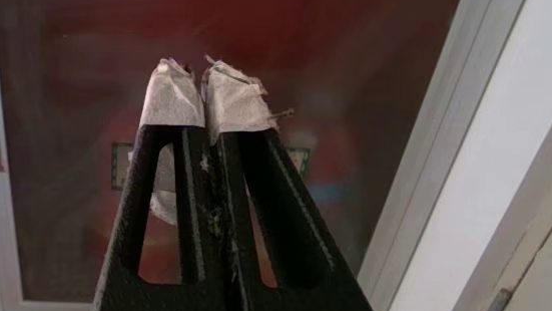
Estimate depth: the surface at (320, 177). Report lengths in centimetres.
About 96.7 cm.
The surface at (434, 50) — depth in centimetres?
About 83.2 cm.
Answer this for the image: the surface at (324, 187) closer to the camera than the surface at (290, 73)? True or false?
False.
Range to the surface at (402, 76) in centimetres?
About 85.6 cm.
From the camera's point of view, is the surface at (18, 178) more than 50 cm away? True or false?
True.
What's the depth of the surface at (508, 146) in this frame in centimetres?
About 83.8 cm.
